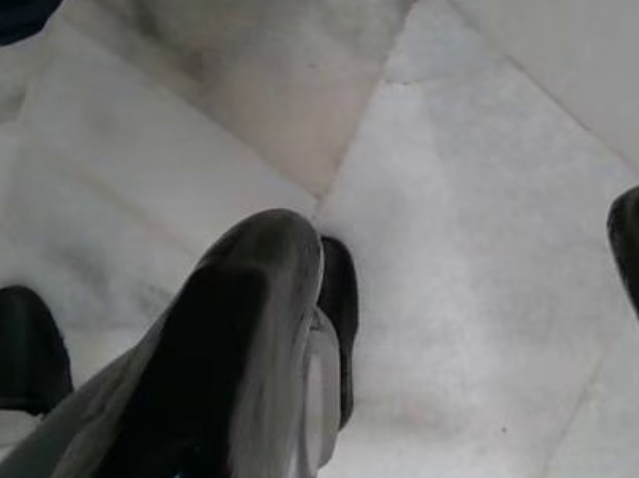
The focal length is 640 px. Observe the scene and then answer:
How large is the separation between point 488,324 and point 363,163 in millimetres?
192

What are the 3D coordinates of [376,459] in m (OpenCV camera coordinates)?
(0.056, 0.212, 0.622)

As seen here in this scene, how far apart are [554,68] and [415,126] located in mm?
138

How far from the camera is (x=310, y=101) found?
589 millimetres

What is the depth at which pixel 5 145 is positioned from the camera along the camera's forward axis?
0.622 metres

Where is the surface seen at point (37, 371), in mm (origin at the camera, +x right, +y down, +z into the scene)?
(-254, 119, 610)

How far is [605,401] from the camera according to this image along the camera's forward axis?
1.958 ft

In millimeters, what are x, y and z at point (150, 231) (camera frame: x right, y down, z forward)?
(-155, -9, 616)

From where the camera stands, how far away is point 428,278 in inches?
23.52

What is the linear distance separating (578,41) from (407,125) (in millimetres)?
173

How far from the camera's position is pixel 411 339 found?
60.6 centimetres

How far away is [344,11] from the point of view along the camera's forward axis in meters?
0.579

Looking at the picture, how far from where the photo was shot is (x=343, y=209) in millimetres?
596

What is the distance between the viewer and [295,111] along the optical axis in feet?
1.939

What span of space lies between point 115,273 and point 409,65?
33.5 cm

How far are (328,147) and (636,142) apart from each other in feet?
0.934

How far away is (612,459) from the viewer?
0.602 meters
